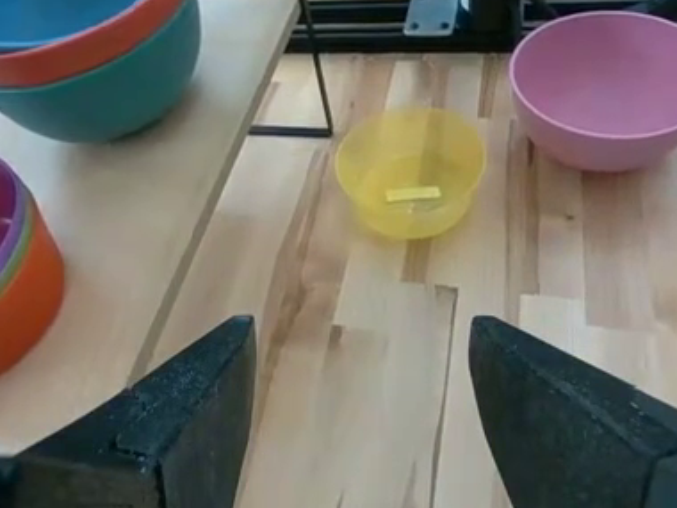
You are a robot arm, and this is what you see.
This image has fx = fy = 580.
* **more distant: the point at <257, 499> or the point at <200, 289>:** the point at <200, 289>
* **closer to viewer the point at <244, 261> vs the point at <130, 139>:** the point at <130, 139>
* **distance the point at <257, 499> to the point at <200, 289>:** 6.9 inches
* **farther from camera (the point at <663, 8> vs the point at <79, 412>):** the point at <663, 8>
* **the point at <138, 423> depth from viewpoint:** 2.6 inches
